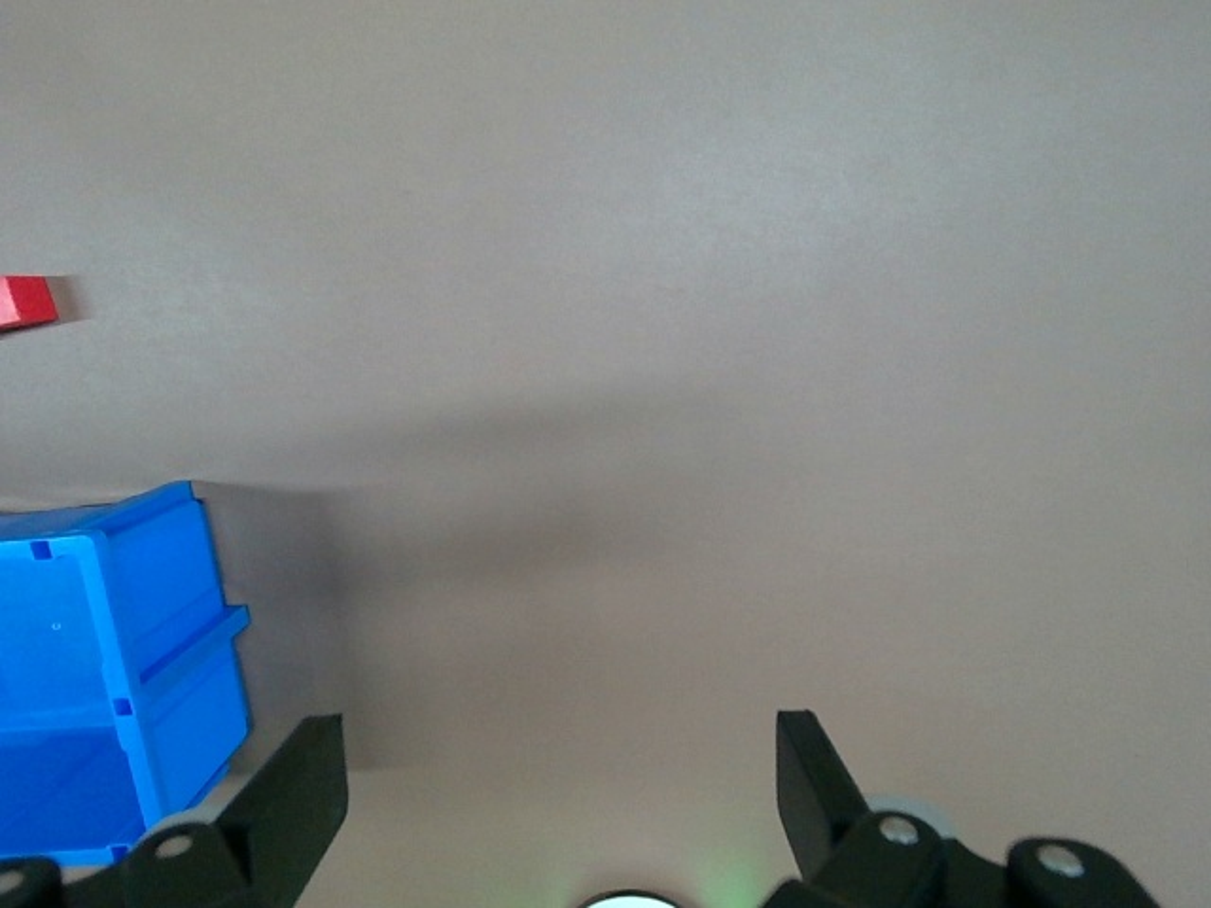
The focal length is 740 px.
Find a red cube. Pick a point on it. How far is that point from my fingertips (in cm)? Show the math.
Where the fingertips would meet: at (561, 723), depth ≈ 16.4 cm
Red cube: at (31, 311), depth ≈ 56.7 cm
Forward = object depth - fingertip depth = 56.7 - 16.4 = 40.3 cm
Right of the fingertips ≈ -44.1 cm
Down from the fingertips ≈ -17.4 cm
Distance = √(forward² + right² + down²) = √(40.3² + (-44.1)² + (-17.4)²) = 62.2 cm
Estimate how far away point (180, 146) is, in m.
0.556
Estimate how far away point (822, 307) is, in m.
0.558
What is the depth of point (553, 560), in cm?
61.5
